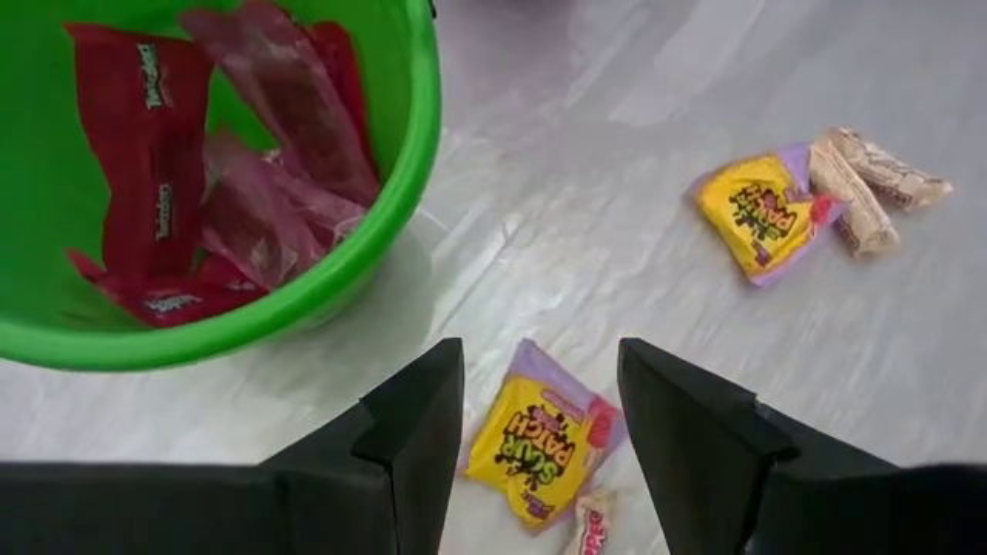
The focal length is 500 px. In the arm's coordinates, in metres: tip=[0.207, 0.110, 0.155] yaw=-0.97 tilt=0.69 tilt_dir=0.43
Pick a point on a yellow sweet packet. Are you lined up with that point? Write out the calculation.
Yellow sweet packet: pixel (531, 447)
Going straight down, the gripper lands at: (476, 418)
Error right in the picture ≈ 0.026 m
Error up in the picture ≈ -0.014 m
Picture right, in the arm's axes = (cos(yaw), sin(yaw)) = (cos(-0.97), sin(-0.97)) = (0.565, -0.825)
Picture up, in the arm's axes = (-sin(yaw), cos(yaw)) = (0.825, 0.565)
Move = error right * picture right + error up * picture up = 0.026 * (0.565, -0.825) + (-0.014) * (0.825, 0.565) = (0.003, -0.029) m
Target = tip + move = (0.207, 0.110) + (0.003, -0.029) = (0.210, 0.081) m
Length of the move = sqrt(0.003^2 + (-0.029)^2) = 0.029 m
Lined up (within 0.02 m)? 0.029 >= 0.02, so no
